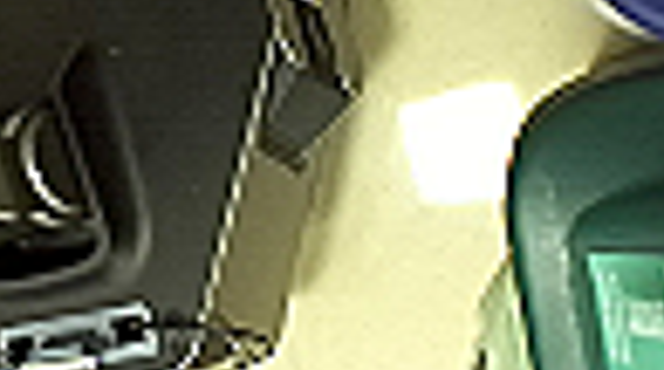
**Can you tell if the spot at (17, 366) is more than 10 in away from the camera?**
Yes.

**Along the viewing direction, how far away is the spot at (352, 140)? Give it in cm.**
About 83.7 cm.

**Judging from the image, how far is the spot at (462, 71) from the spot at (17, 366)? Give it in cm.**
About 61.9 cm.

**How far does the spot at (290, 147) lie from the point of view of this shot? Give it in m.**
About 0.628 m.

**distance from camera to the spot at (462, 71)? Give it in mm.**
About 770 mm.

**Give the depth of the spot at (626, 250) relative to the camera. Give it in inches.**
About 7.3 in.

